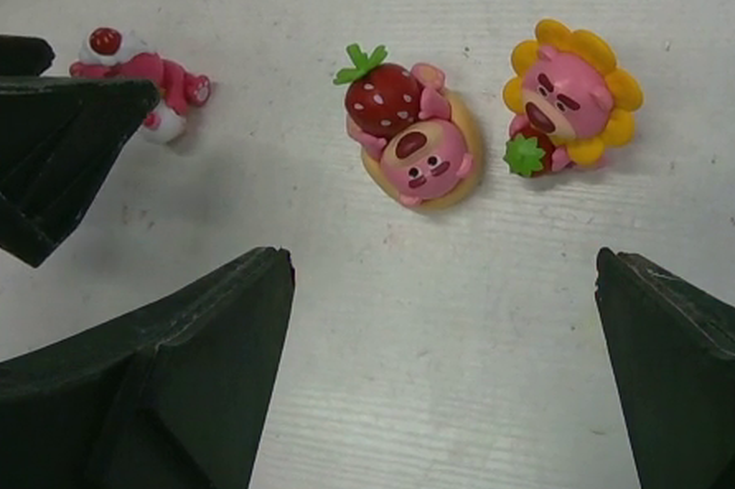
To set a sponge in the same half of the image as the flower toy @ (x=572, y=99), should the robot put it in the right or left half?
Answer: Right
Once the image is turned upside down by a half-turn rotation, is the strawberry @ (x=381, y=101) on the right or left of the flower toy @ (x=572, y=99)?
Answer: Right
